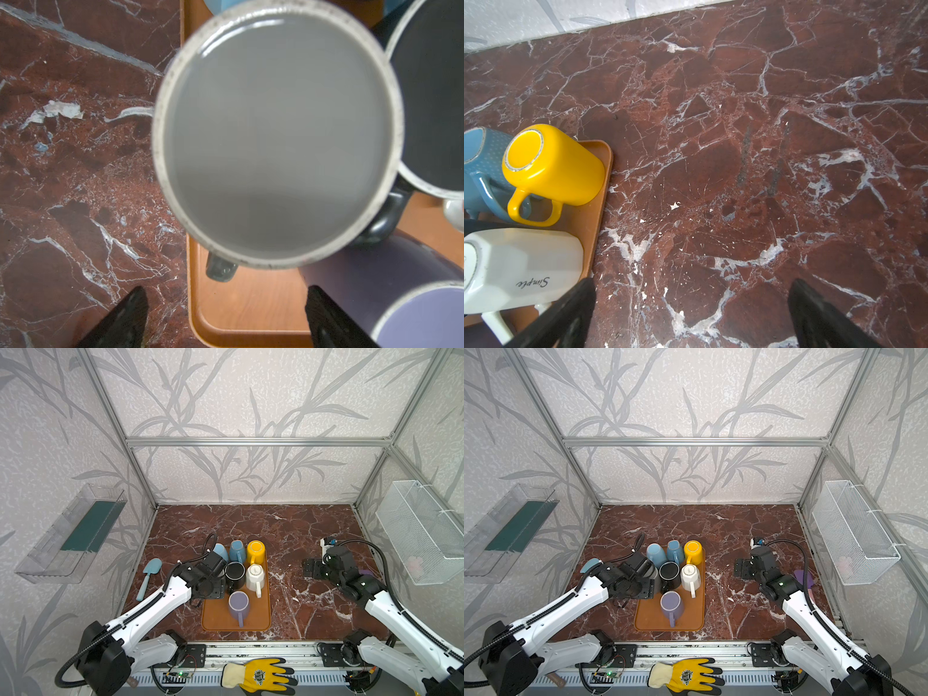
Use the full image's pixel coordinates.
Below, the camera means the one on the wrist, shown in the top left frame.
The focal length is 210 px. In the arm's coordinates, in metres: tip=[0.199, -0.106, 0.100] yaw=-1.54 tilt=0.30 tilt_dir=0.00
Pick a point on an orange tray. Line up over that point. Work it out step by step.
Orange tray: pixel (251, 316)
Spot straight below the gripper: (223, 223)
Error right in the picture ≈ 0.027 m
Error up in the picture ≈ -0.090 m
Picture right, in the arm's axes = (cos(yaw), sin(yaw)) = (cos(-1.54), sin(-1.54)) = (0.031, -1.000)
Picture up, in the arm's axes = (-sin(yaw), cos(yaw)) = (1.000, 0.031)
Move = error right * picture right + error up * picture up = 0.027 * (0.031, -1.000) + (-0.090) * (1.000, 0.031) = (-0.089, -0.030) m
Goal = tip + move = (0.199, -0.106) + (-0.089, -0.030) = (0.110, -0.136) m
Length of the move = sqrt((-0.089)^2 + (-0.030)^2) = 0.094 m
Lined up to begin with (within 0.02 m)? 0.094 >= 0.02, so no
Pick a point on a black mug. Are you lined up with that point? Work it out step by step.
Black mug: pixel (456, 94)
Spot straight below the gripper: (223, 223)
Error right in the picture ≈ 0.089 m
Error up in the picture ≈ 0.082 m
Picture right, in the arm's axes = (cos(yaw), sin(yaw)) = (cos(-1.54), sin(-1.54)) = (0.031, -1.000)
Picture up, in the arm's axes = (-sin(yaw), cos(yaw)) = (1.000, 0.031)
Move = error right * picture right + error up * picture up = 0.089 * (0.031, -1.000) + 0.082 * (1.000, 0.031) = (0.085, -0.086) m
Goal = tip + move = (0.199, -0.106) + (0.085, -0.086) = (0.284, -0.192) m
Length of the move = sqrt(0.085^2 + (-0.086)^2) = 0.121 m
Lined up (within 0.02 m)? 0.121 >= 0.02, so no
